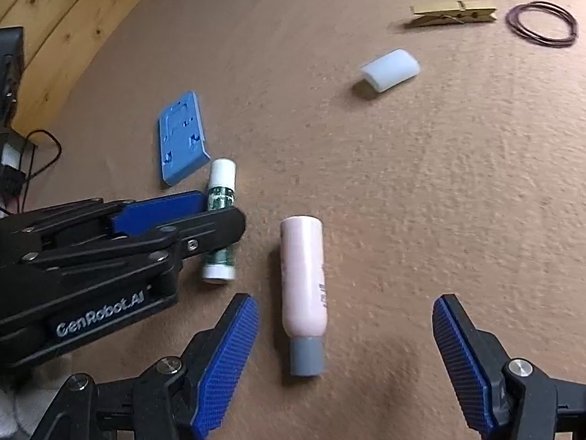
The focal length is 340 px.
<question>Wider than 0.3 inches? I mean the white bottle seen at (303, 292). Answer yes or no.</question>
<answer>Yes</answer>
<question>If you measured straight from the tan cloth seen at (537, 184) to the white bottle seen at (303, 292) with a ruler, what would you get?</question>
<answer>The distance from the tan cloth seen at (537, 184) to the white bottle seen at (303, 292) is 4.8 inches.</answer>
